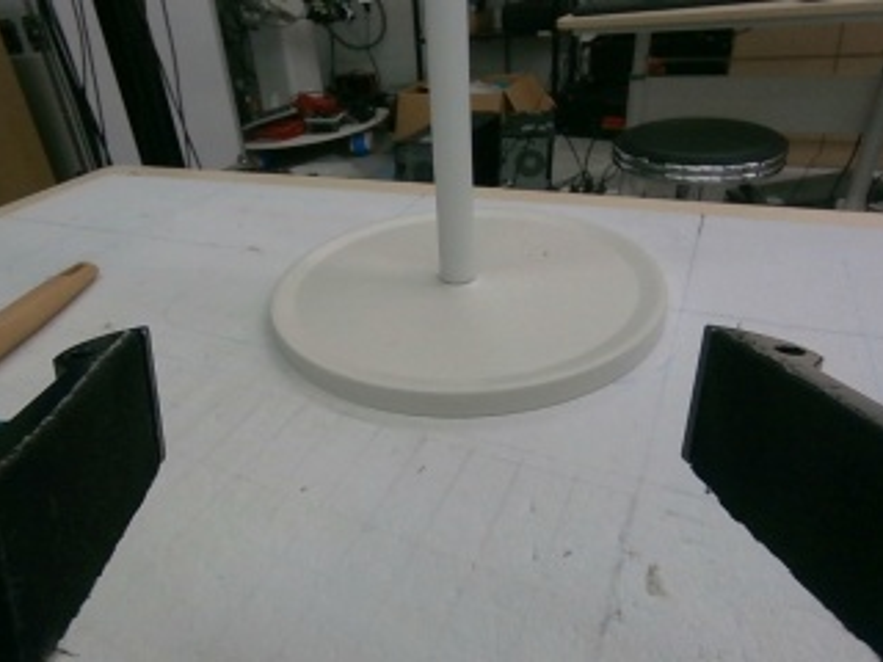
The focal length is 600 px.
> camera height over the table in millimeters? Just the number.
158
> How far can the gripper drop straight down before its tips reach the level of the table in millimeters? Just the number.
93
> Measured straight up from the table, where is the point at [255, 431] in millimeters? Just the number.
0
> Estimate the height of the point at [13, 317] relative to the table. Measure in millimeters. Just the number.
16
